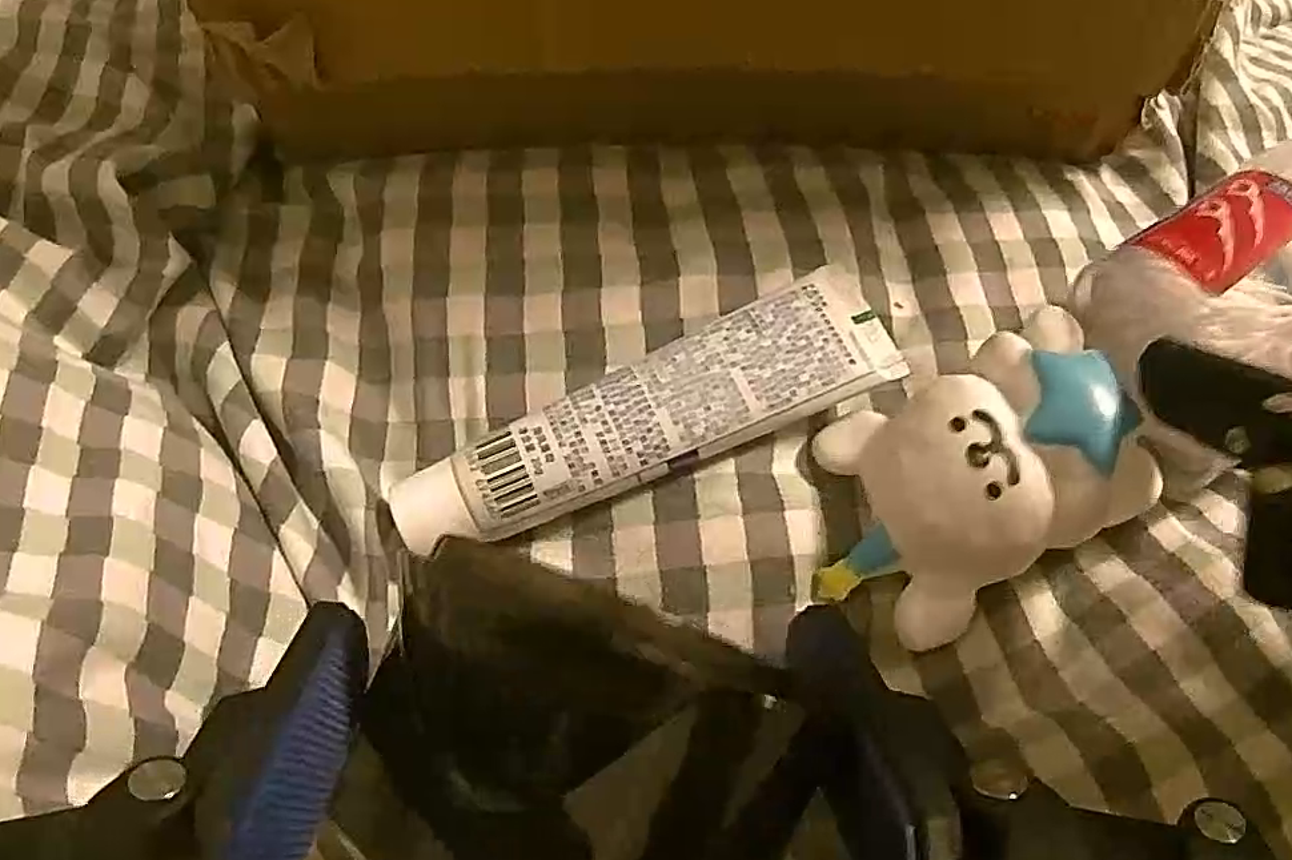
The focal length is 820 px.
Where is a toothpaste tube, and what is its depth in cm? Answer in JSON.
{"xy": [778, 360], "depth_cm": 17.4}
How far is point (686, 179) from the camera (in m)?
0.210
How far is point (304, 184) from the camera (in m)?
0.219
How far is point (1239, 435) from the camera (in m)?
0.109
